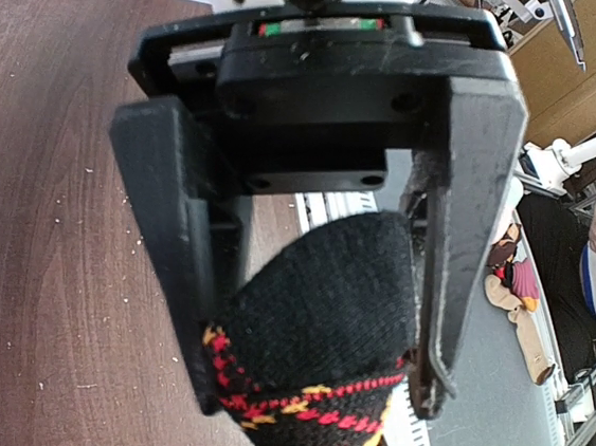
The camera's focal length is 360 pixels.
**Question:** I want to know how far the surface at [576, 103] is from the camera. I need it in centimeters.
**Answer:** About 190.6 cm

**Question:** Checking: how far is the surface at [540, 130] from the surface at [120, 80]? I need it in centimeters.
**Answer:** About 276.7 cm

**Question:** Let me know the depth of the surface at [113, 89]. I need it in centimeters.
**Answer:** About 39.8 cm

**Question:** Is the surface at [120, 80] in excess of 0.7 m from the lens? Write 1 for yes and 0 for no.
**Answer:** 0

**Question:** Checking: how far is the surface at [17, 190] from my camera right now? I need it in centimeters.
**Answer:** About 29.4 cm

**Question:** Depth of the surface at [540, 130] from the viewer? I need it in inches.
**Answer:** About 86.4 in

